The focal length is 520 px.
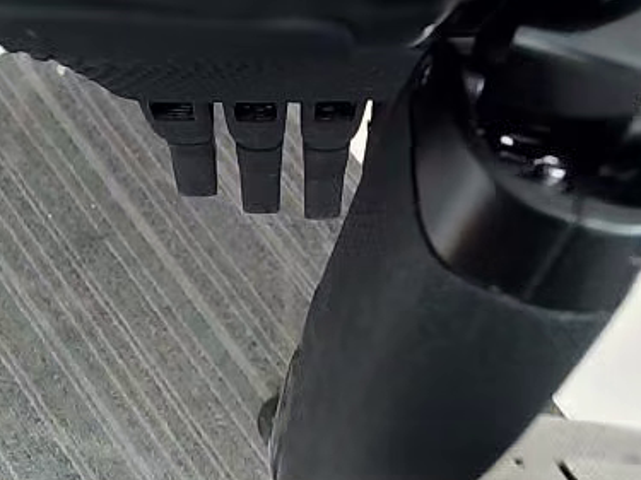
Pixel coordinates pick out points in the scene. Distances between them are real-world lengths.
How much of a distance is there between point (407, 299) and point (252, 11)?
3.8 cm

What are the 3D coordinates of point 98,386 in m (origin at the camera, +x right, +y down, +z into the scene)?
(-0.235, 0.154, 0.553)

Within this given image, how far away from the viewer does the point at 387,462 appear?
0.264ft

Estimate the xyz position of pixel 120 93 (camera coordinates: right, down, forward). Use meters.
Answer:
(-0.036, -0.027, 0.091)

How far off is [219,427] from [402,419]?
0.540 m

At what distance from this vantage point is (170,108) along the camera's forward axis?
0.378 ft

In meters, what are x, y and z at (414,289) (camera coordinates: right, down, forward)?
(0.011, 0.006, 0.061)

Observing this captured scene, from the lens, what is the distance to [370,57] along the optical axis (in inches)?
2.67

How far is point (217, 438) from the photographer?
568mm

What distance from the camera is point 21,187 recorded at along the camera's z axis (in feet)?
1.849

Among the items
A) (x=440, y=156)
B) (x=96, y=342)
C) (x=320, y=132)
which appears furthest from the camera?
(x=96, y=342)

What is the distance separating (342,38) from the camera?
6.0cm

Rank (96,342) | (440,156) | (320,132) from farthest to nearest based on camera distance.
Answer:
(96,342)
(320,132)
(440,156)

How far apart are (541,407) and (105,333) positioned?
1.846 feet

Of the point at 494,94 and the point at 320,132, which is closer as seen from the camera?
the point at 494,94

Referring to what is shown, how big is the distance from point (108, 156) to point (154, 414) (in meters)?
0.290

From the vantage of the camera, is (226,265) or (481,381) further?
(226,265)

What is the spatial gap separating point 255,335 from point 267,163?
458 mm

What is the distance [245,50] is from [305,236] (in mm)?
551

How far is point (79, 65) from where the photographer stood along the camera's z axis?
0.238 ft

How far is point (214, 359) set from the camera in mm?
578

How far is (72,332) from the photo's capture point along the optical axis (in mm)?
555

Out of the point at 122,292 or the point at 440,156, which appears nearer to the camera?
the point at 440,156
